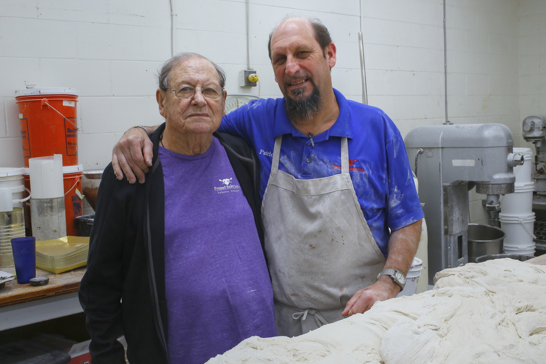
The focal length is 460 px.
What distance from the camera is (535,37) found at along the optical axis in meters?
4.84

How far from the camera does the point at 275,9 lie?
3.23 metres

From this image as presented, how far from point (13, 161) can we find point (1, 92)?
34 centimetres

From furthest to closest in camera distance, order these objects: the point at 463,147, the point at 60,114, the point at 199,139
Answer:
the point at 463,147 > the point at 60,114 > the point at 199,139

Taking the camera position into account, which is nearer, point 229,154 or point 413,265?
point 229,154

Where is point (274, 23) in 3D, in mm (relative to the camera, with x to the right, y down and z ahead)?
(13, -1098, 3236)

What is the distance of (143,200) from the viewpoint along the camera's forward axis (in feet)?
4.29

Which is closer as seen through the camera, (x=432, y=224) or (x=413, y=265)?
(x=413, y=265)

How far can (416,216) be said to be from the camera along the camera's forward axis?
1.55 meters

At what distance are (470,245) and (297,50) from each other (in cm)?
235

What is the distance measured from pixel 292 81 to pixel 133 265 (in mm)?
761

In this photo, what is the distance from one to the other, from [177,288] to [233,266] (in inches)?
6.8

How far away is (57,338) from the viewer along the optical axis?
2209 mm

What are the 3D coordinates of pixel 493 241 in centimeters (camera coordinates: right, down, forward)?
(153, 41, 320)

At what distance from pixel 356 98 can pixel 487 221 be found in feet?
6.90

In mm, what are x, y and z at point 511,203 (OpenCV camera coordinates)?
(1851, 166, 3599)

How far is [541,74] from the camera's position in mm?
4828

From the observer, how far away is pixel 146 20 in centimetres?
270

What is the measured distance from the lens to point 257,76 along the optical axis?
10.1 feet

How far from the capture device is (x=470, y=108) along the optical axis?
14.8ft

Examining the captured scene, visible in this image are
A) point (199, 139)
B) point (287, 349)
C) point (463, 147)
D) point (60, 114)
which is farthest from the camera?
point (463, 147)

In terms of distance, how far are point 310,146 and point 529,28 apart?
4466 mm
